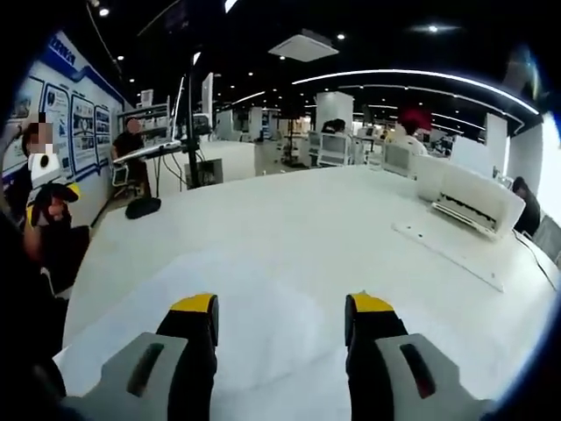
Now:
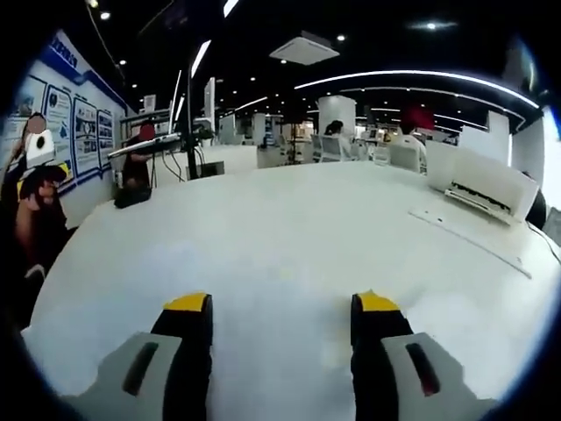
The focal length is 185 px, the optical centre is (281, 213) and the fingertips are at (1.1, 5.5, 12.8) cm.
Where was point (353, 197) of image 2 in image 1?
[345, 211]
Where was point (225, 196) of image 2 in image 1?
[228, 206]
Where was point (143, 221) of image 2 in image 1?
[153, 232]
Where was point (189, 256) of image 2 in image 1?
[196, 265]
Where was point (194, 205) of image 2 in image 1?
[199, 215]
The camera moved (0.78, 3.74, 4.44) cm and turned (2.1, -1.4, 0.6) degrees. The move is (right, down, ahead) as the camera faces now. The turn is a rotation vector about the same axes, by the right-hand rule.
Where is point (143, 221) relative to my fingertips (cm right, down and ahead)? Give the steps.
Match in image 1: (153, 232)
Lens distortion: too large to triangulate
Depth by eye ≈ 23.3 cm
Right of the camera ≈ -21.8 cm
Down from the camera ≈ 1.3 cm
From the fingertips = (right, down, depth) − fingertips = (-21.8, 1.3, 23.3) − (1.1, 5.5, 12.8) = (-22.9, -4.2, 10.5) cm
If I closed now, would that point be between the fingertips? no
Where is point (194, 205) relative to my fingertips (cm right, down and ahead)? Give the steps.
Match in image 1: (199, 215)
Lens distortion: too large to triangulate
Depth by eye ≈ 29.2 cm
Right of the camera ≈ -14.9 cm
Down from the camera ≈ -1.3 cm
From the fingertips = (right, down, depth) − fingertips = (-14.9, -1.3, 29.2) − (1.1, 5.5, 12.8) = (-16.0, -6.8, 16.4) cm
If I closed now, would that point be between the fingertips? no
